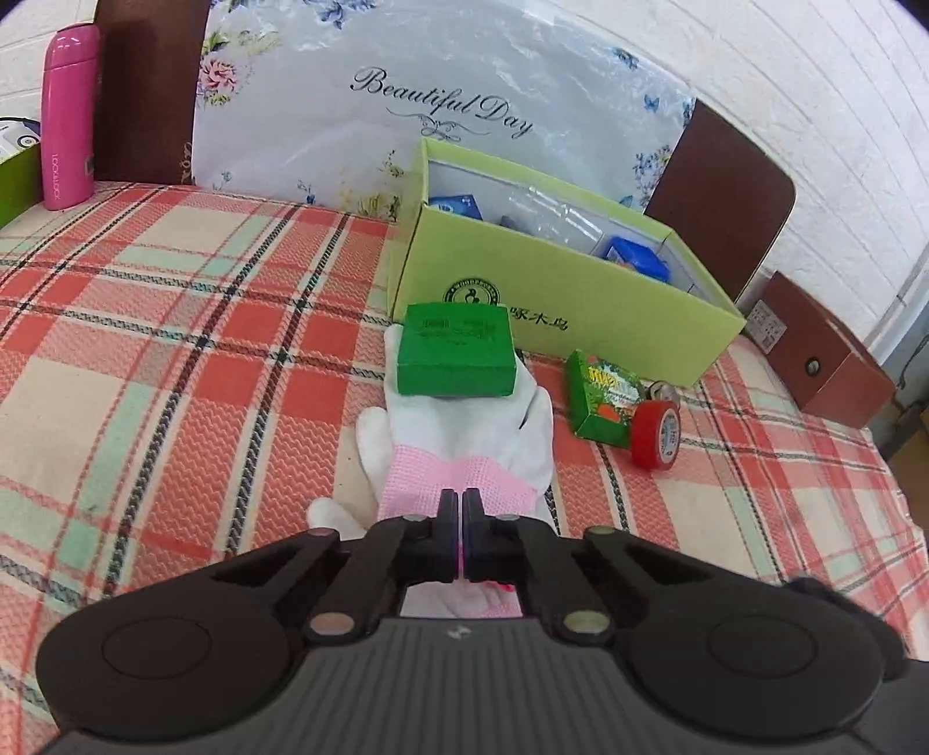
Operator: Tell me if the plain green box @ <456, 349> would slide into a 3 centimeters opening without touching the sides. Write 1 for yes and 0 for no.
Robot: 0
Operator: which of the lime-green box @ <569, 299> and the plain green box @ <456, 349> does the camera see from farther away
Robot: lime-green box
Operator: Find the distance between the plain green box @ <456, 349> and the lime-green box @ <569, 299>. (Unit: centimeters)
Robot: 10.1
